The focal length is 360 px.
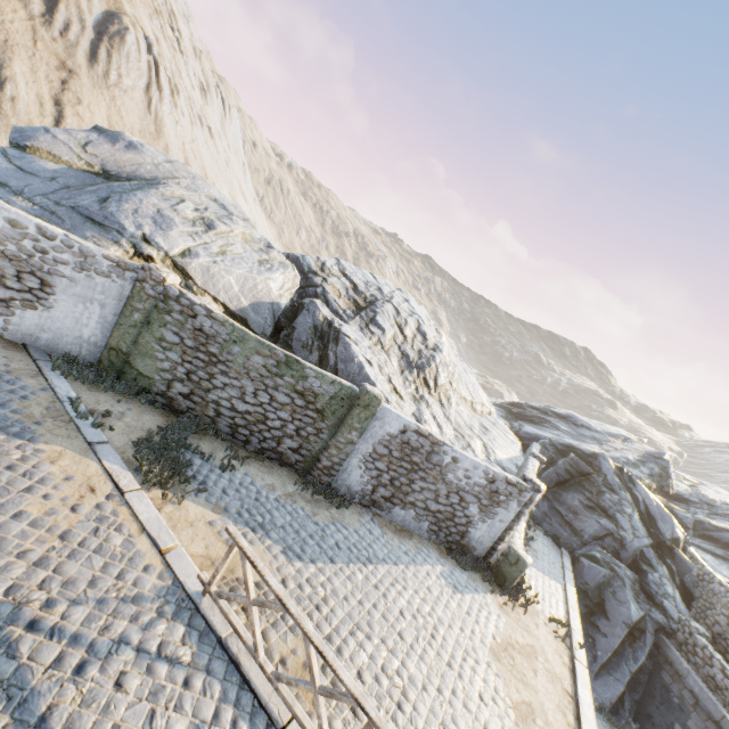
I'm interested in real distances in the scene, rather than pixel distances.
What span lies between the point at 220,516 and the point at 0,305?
721 cm

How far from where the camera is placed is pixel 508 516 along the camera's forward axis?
37.0 feet

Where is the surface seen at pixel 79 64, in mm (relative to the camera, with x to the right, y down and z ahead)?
(-19901, -20933, 25422)

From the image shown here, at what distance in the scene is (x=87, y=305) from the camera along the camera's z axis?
29.6ft

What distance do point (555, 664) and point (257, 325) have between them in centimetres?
1286

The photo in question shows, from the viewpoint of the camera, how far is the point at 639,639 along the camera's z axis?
14586 millimetres

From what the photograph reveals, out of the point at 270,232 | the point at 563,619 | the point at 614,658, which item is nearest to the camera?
the point at 563,619

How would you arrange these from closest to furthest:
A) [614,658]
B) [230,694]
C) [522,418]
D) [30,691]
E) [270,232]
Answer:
[30,691], [230,694], [614,658], [522,418], [270,232]

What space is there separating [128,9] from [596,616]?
53424 millimetres

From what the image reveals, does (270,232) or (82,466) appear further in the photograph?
(270,232)

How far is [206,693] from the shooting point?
477 cm

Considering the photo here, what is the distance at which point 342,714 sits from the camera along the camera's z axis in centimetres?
543

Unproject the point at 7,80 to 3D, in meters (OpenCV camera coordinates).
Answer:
(-20.14, -16.03, 20.56)

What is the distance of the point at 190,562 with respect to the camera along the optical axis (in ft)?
20.4

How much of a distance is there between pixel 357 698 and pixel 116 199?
1301 centimetres

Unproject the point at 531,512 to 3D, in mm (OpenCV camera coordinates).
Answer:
(7397, 6538, 16156)

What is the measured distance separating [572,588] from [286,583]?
12.2 m

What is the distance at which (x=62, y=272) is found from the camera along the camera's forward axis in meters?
8.64

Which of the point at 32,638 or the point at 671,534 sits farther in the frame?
the point at 671,534

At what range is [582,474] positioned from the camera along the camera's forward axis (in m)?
19.2

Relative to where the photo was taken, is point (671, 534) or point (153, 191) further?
point (671, 534)

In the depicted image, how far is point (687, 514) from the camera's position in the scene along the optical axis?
73.4 feet

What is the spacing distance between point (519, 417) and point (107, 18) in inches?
1787
